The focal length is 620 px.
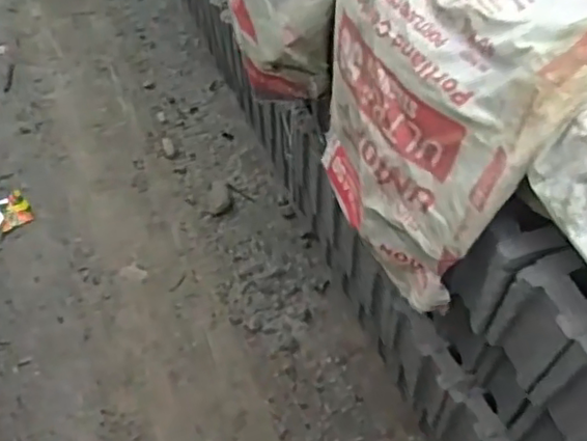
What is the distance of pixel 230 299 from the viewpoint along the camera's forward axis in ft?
5.597

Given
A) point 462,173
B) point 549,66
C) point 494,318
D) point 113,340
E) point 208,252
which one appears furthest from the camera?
point 208,252

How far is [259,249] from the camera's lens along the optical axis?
5.974 ft

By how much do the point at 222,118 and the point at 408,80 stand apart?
1.478m

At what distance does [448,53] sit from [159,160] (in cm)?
145.1

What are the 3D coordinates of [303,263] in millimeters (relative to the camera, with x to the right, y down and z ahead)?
(27, 124, 1803)

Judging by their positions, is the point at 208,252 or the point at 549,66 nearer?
the point at 549,66

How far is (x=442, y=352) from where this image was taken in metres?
1.131

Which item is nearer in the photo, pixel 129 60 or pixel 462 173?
pixel 462 173

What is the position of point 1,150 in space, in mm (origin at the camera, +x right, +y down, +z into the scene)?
(-984, -233, 2087)

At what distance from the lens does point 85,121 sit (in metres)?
2.174

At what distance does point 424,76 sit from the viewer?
2.456 feet

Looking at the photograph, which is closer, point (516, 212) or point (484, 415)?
point (516, 212)

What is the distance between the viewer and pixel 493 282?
801 mm

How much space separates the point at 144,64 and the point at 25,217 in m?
0.824

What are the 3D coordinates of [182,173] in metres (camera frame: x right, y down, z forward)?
(-0.360, -0.149, 2.007)

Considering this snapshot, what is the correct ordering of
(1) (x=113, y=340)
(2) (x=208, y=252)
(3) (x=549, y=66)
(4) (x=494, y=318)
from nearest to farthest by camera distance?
(3) (x=549, y=66), (4) (x=494, y=318), (1) (x=113, y=340), (2) (x=208, y=252)

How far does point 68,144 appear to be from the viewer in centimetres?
210.5

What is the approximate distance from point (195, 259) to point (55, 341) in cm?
43.7

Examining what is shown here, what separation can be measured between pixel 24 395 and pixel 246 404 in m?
0.537

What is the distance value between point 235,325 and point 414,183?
3.050ft

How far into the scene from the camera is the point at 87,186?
198.5 centimetres

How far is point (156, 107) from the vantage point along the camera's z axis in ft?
7.253
